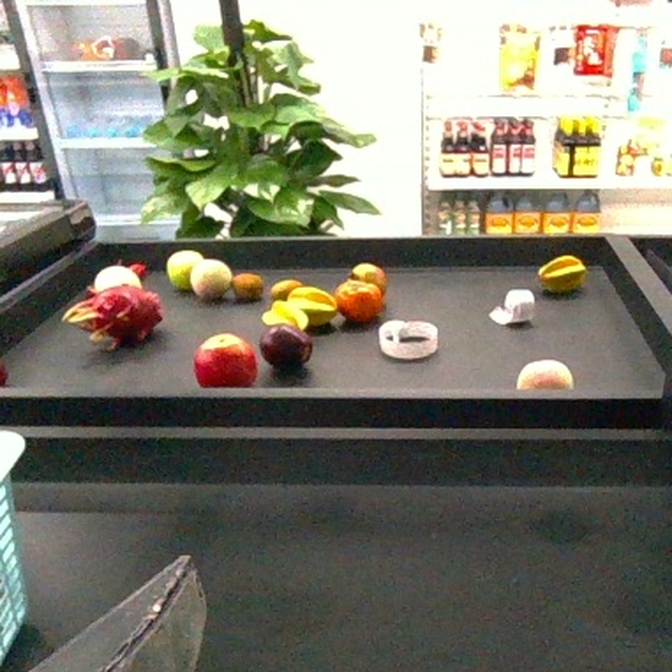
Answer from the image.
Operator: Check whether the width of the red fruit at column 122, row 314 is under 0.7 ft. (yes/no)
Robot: Yes.
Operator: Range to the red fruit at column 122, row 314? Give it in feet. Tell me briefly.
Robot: The red fruit at column 122, row 314 sits about 4.1 ft away.
